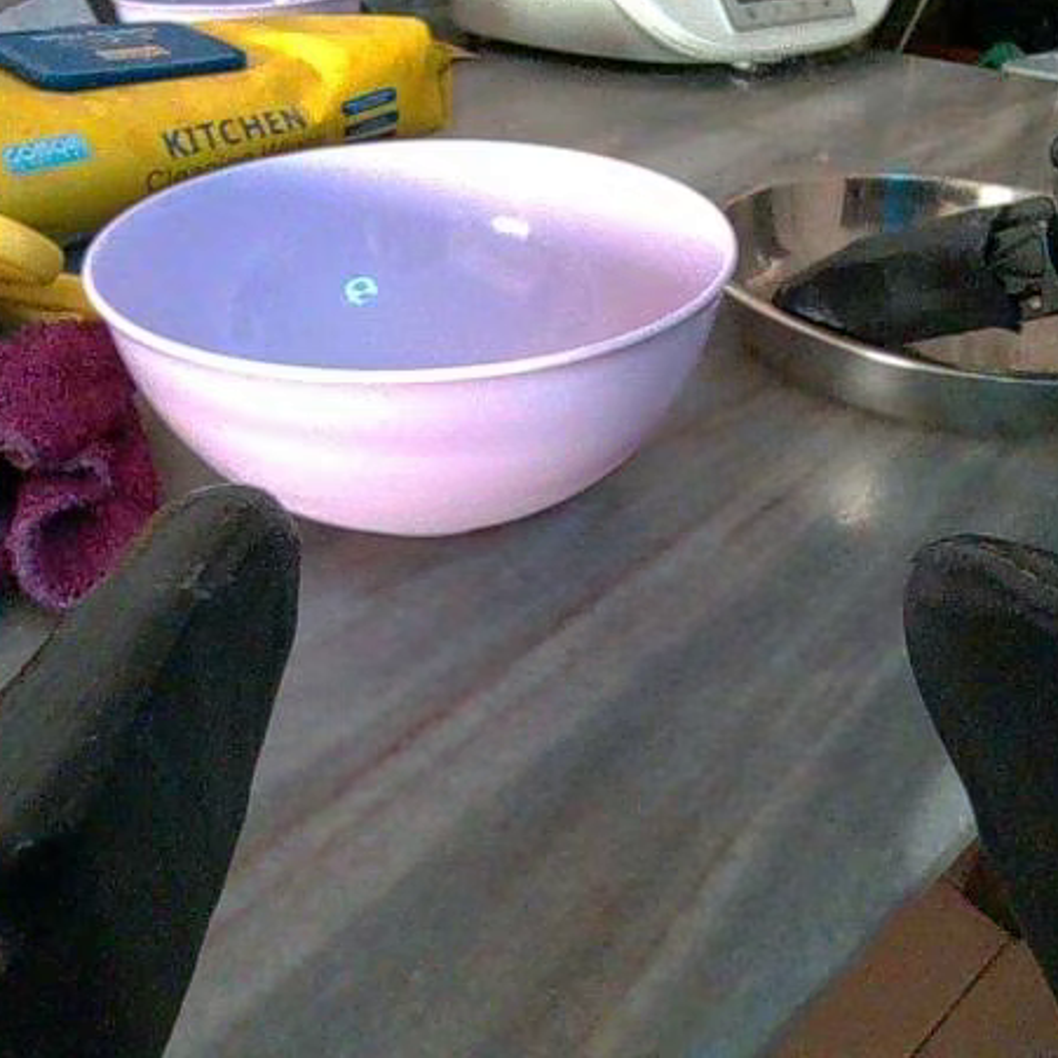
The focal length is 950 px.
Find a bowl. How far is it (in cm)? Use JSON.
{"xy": [411, 336], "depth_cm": 25.2}
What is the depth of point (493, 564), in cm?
21.2
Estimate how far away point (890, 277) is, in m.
0.259
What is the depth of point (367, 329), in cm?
25.1
